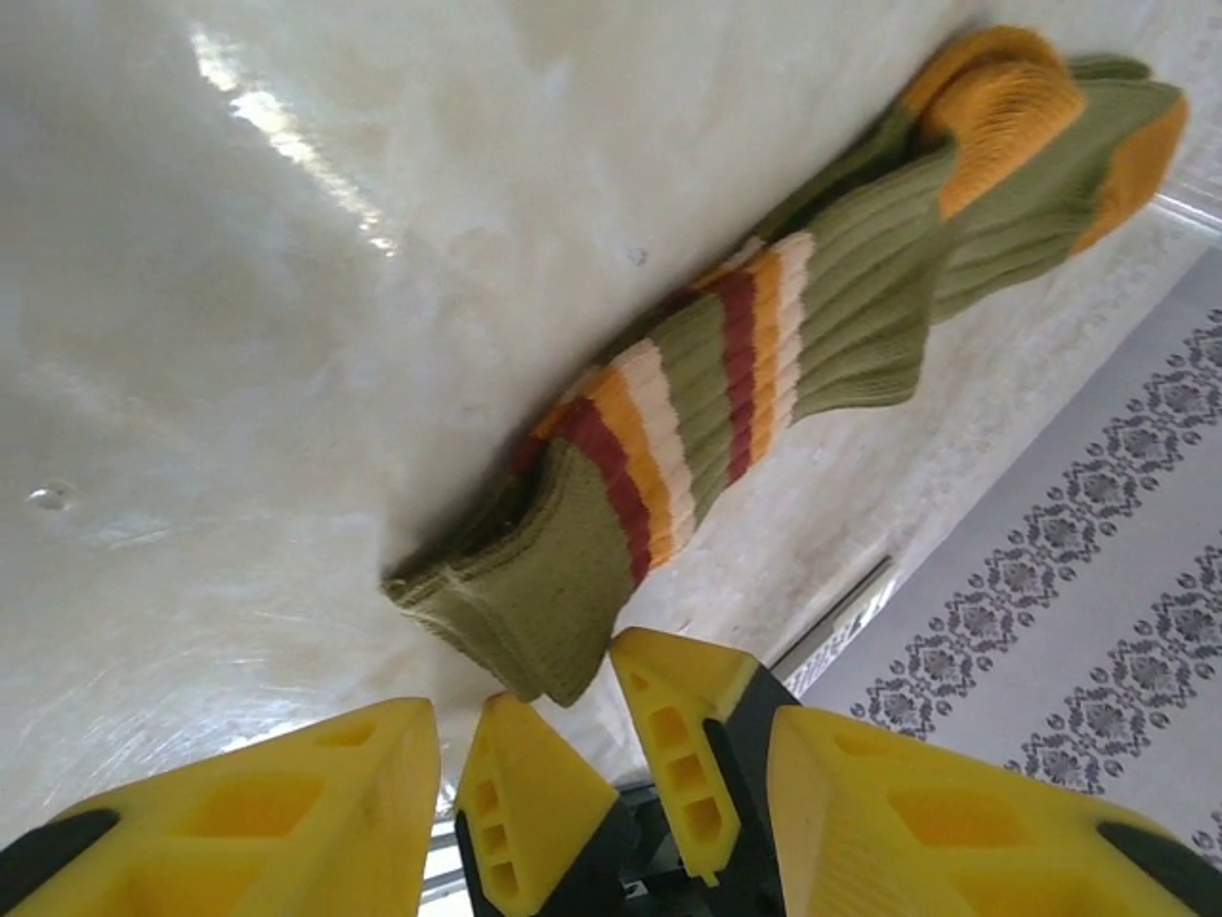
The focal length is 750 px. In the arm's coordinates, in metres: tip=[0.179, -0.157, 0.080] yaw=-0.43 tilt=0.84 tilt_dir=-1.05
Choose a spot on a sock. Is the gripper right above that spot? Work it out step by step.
Sock: at (1012, 157)
Where the gripper would land: (331, 434)
Offset right in the image: about 0.182 m
Offset up in the image: about -0.009 m (as if seen from straight overhead; perspective puts the point's pixel above the landing spot)
Image right, in the arm's axes = (cos(yaw), sin(yaw)) = (cos(-0.43), sin(-0.43)) = (0.909, -0.417)
Image up, in the arm's axes = (-sin(yaw), cos(yaw)) = (0.417, 0.909)
Move = offset right * image right + offset up * image up = 0.182 * (0.909, -0.417) + (-0.009) * (0.417, 0.909) = (0.162, -0.084) m
Target = tip + move = (0.179, -0.157) + (0.162, -0.084) = (0.341, -0.241) m
Length of the move = sqrt(0.162^2 + (-0.084)^2) = 0.182 m
Lined up (within 0.02 m)? 0.182 >= 0.02, so no
